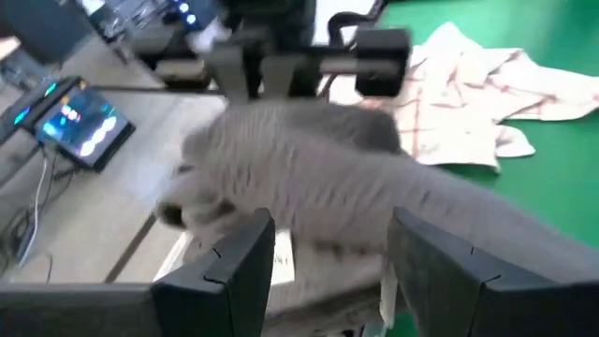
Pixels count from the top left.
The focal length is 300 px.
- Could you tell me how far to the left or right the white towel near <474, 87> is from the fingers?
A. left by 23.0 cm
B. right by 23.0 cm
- B
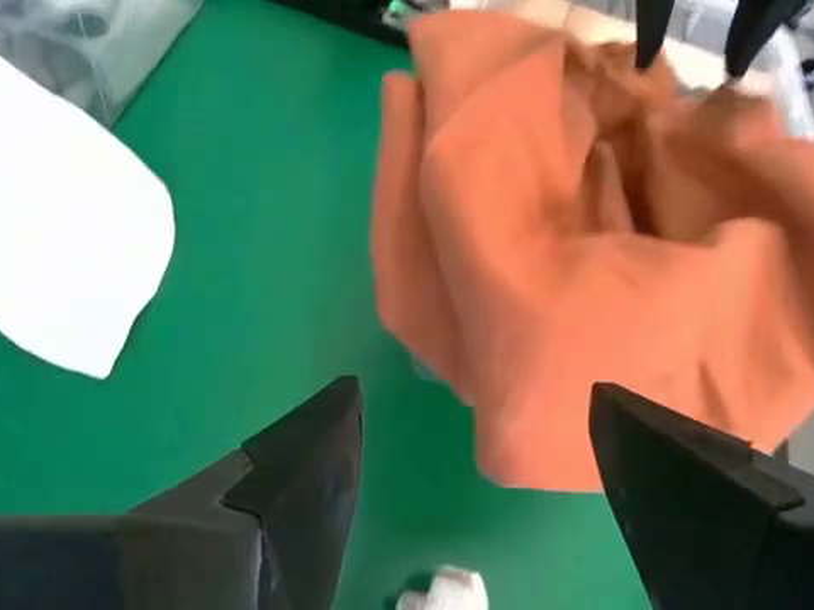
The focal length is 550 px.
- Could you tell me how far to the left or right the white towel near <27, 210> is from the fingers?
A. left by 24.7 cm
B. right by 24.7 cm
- A
